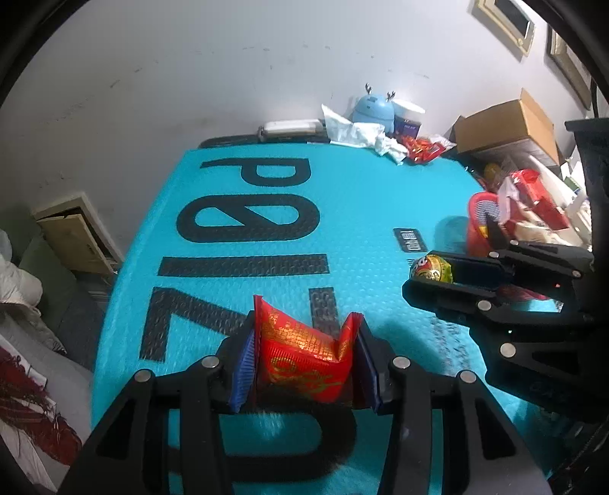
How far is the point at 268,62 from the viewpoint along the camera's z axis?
330 millimetres

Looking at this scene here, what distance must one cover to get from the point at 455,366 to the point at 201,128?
584 millimetres

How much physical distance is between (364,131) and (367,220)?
21.8 centimetres

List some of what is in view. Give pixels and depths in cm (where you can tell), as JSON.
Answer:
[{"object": "red packet", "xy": [305, 357], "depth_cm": 8.5}, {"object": "cardboard box", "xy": [506, 126]}]

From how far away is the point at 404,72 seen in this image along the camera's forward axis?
0.353 meters

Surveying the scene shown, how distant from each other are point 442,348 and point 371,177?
26.6cm

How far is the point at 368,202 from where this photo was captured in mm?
298

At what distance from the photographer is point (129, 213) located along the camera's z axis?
55.2cm

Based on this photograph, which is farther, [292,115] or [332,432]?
[292,115]

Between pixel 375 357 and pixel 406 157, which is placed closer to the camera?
pixel 375 357

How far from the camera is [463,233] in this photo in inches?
11.13

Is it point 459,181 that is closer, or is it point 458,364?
point 458,364

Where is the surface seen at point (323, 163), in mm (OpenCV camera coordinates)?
(32, -150, 352)

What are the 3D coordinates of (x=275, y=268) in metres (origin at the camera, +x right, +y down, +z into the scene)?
(-0.027, 0.010, 0.223)

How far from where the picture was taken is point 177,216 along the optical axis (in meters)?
0.257

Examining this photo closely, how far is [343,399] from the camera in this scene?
3.70 inches

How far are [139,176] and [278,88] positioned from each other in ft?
1.332

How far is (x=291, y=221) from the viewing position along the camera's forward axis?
0.868 feet
